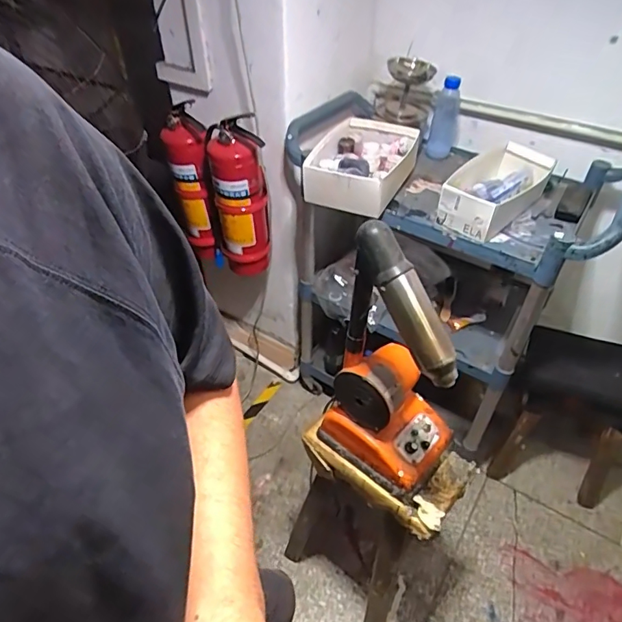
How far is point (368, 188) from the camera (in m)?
1.127
